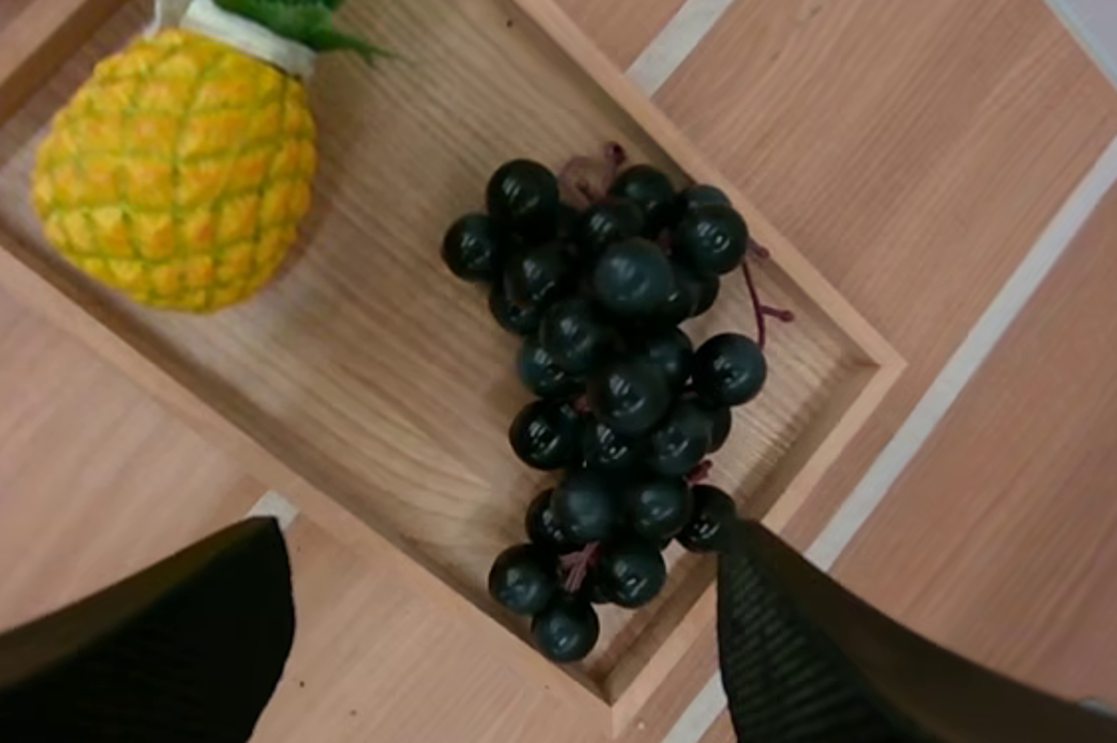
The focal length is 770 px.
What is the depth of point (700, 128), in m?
0.263
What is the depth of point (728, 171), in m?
0.267
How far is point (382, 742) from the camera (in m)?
0.252
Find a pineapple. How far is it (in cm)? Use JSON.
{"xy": [177, 161], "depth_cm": 16.7}
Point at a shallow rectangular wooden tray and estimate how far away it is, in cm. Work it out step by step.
Pixel: (362, 390)
Endpoints: (248, 470), (575, 30)
Apparent size = sqrt((575 - 248)**2 + (470 - 30)**2) = 548 px
True size ~ 15.8 cm
Distance = focal length * true size / apparent size = 770 * 15.8 / 548 = 22.2 cm
